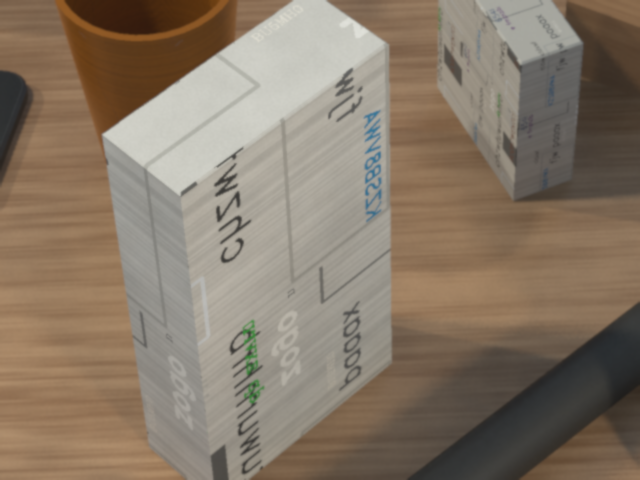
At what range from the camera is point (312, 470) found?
0.85 m

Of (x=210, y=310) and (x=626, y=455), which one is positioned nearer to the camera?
(x=210, y=310)

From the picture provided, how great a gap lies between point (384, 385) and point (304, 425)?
3.8cm

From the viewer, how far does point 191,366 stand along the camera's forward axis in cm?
78.1

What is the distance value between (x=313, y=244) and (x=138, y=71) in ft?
0.41

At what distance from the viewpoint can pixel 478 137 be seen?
946 millimetres

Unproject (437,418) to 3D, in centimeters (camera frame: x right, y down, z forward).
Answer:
(4.4, 6.7, 86.5)

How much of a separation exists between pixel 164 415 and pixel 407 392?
10.0cm

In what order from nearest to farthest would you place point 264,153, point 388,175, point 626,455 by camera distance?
1. point 264,153
2. point 388,175
3. point 626,455

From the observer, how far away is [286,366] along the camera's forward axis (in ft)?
2.69

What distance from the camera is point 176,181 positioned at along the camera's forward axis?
27.99 inches

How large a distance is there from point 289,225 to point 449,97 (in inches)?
8.45

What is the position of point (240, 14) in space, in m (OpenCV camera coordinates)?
(-0.035, -0.099, 1.007)

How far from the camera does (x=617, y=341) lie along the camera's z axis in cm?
85.4

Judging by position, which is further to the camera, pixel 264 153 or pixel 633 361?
pixel 633 361

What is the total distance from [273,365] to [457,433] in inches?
3.45

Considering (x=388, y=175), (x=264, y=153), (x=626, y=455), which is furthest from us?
(x=626, y=455)

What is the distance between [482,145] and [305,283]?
173mm

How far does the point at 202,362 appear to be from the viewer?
775mm

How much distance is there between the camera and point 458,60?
93.7 cm

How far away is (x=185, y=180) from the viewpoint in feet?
2.33

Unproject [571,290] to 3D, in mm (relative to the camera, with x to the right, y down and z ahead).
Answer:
(99, 20, 902)
